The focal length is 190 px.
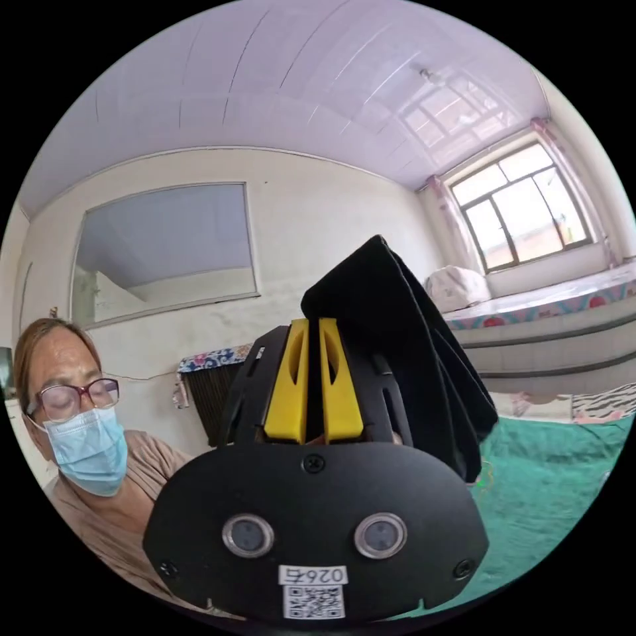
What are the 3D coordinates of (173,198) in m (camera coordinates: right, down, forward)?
(-1.849, -1.559, 1.601)

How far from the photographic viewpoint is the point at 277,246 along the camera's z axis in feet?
6.745

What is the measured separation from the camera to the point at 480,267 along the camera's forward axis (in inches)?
116.19

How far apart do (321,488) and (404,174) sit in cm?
490.4

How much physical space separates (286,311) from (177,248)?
1.430m

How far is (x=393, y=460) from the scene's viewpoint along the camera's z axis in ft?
0.146

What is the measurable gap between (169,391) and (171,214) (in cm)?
199.1

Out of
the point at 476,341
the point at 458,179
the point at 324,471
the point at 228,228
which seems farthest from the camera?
the point at 458,179

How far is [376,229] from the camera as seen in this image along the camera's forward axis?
2.800 meters

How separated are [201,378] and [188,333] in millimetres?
475

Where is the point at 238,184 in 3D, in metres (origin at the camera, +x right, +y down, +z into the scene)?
(-1.110, -1.842, 1.960)

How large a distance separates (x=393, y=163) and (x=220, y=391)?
4.685m

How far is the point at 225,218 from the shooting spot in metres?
1.852

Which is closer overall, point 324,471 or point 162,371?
point 324,471

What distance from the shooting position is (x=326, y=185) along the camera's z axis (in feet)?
8.369

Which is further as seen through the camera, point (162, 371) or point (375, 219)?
point (375, 219)

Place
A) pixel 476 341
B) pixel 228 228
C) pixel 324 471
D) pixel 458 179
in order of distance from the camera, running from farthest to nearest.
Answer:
pixel 458 179 > pixel 228 228 > pixel 476 341 > pixel 324 471

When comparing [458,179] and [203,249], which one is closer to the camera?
[203,249]

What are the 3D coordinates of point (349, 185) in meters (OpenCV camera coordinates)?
(0.488, -2.391, 2.754)

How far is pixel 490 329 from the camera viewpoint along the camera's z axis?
1.196m

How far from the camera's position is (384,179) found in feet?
10.694

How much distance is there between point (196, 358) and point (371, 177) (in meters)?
4.222

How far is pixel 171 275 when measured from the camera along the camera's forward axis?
61.17 inches
